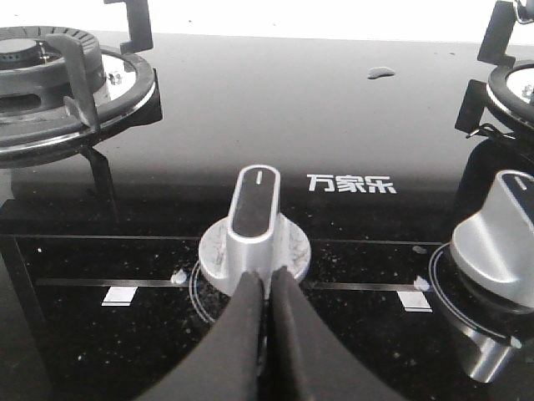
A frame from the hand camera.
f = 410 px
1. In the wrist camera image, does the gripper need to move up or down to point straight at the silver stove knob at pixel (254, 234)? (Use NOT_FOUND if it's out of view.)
up
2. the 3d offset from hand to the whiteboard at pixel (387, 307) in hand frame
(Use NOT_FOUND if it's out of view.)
NOT_FOUND
